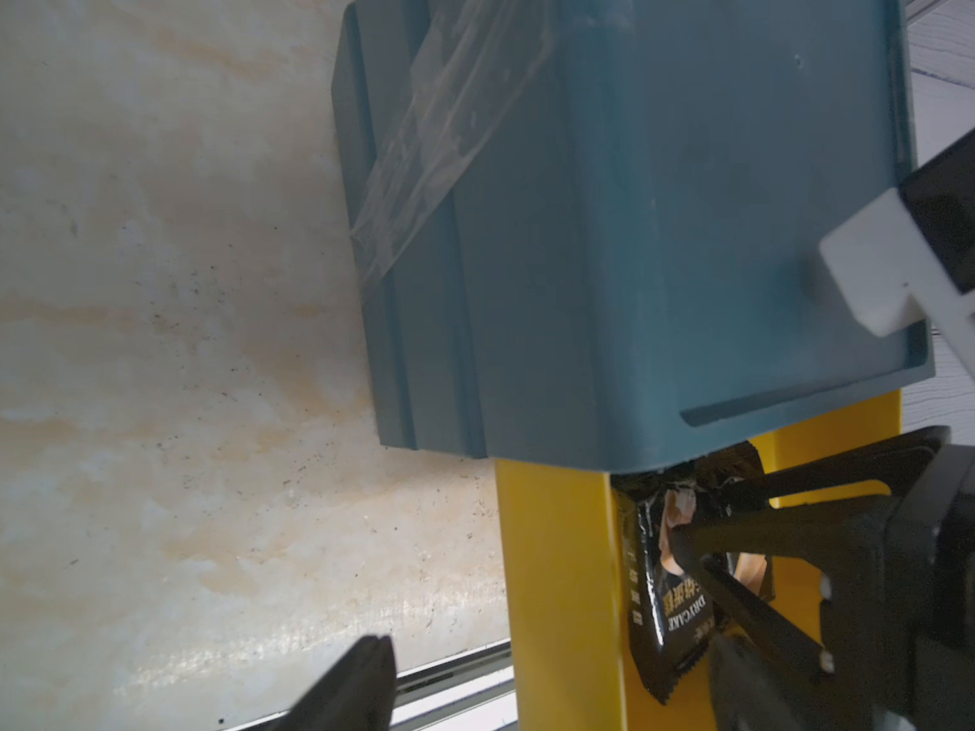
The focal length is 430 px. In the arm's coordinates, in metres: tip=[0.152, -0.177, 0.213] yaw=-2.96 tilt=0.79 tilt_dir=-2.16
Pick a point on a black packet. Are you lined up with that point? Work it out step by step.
Black packet: at (676, 616)
Where the gripper would land if lowered straight down: (342, 503)
Gap right in the image: about 0.093 m
Gap up in the image: about -0.029 m
Image right, in the arm's axes = (cos(yaw), sin(yaw)) = (cos(-2.96), sin(-2.96)) = (-0.984, -0.181)
Image up, in the arm's axes = (-sin(yaw), cos(yaw)) = (0.181, -0.984)
Move = gap right * image right + gap up * image up = 0.093 * (-0.984, -0.181) + (-0.029) * (0.181, -0.984) = (-0.097, 0.012) m
Goal = tip + move = (0.152, -0.177) + (-0.097, 0.012) = (0.055, -0.165) m
Length of the move = sqrt((-0.097)^2 + 0.012^2) = 0.098 m
Lined up (within 0.02 m)? 0.098 >= 0.02, so no
